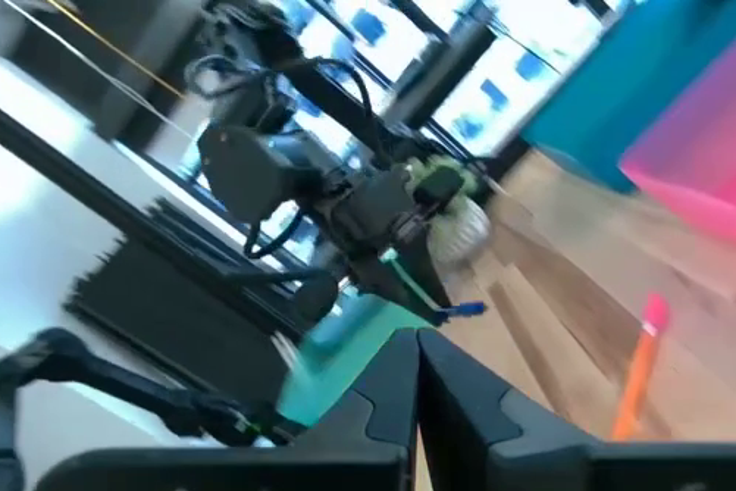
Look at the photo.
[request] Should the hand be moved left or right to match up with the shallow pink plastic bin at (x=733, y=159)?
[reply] right
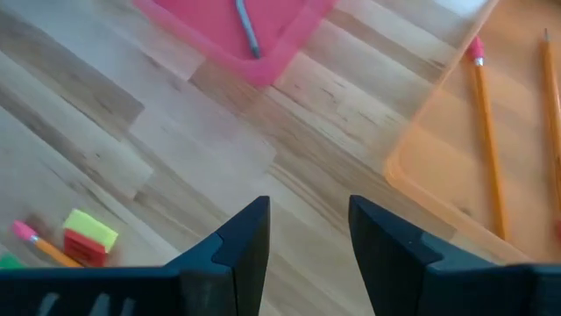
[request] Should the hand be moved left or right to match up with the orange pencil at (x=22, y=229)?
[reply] left
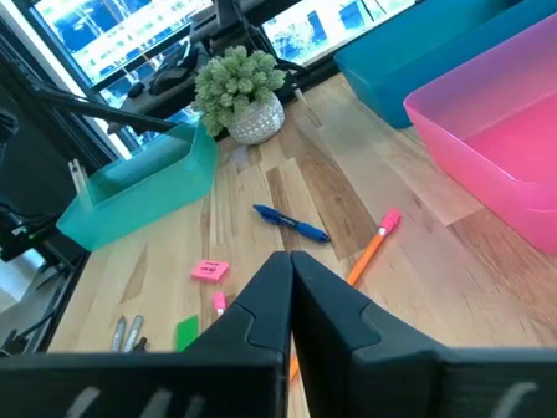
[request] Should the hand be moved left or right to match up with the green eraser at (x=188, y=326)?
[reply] left
